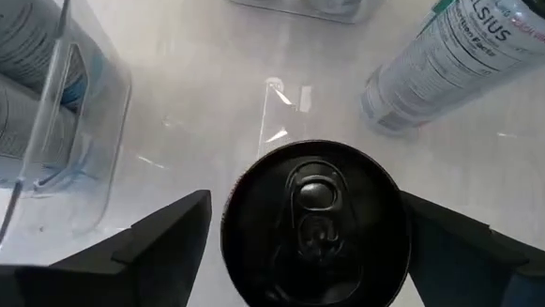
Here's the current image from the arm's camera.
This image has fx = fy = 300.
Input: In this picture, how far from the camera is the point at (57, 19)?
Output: 0.162 metres
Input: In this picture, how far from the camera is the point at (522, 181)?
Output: 0.260 metres
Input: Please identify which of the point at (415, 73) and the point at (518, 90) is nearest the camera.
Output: The point at (415, 73)
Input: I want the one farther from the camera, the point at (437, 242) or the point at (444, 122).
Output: The point at (444, 122)
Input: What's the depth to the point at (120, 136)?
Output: 0.246 metres
